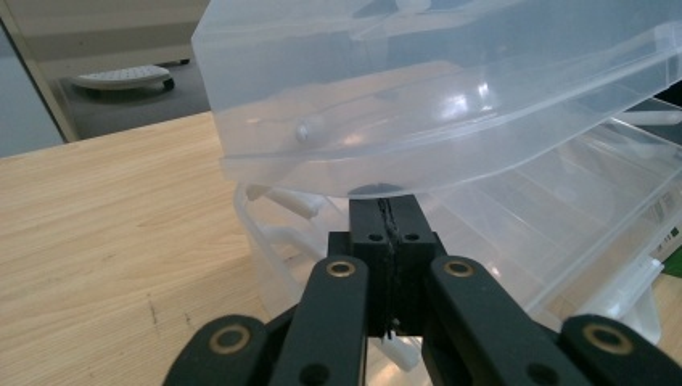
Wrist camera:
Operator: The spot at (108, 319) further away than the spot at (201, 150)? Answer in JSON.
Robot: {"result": false}
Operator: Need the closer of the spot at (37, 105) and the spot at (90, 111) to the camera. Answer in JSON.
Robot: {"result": "spot at (37, 105)"}
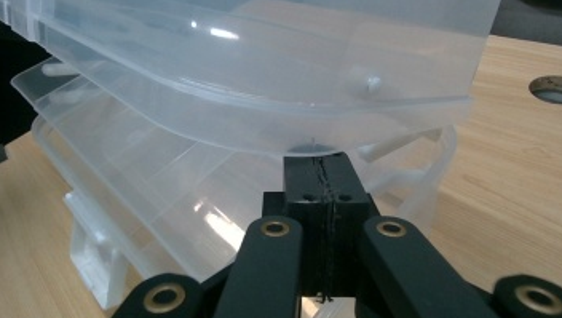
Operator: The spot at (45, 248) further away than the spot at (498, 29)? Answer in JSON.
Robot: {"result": false}
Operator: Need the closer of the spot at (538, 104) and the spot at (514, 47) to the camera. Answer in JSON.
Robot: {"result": "spot at (538, 104)"}
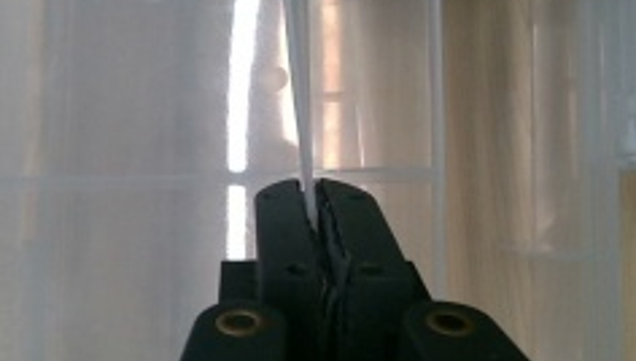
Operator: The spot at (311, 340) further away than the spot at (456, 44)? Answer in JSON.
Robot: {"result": false}
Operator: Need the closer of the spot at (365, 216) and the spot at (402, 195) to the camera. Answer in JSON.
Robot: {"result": "spot at (365, 216)"}
